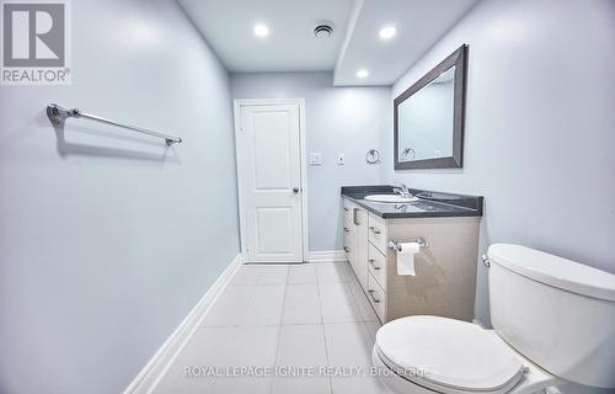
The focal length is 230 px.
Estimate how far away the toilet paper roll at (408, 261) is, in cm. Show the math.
Edge pixels: (408, 242), (408, 275)
Actual size ≈ 19.1 cm
Apparent size = 275 − 242 = 33 px
Depth = focal length × actual size ÷ apparent size = 230 × 19.1 ÷ 33 = 133.1 cm
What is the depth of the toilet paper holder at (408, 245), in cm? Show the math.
Edge pixels: (389, 247), (427, 243)
Actual size ≈ 23.0 cm
Apparent size = √((427 − 389)² + (247 − 243)²) = 38 px
Depth = focal length × actual size ÷ apparent size = 230 × 23.0 ÷ 38 = 139.2 cm
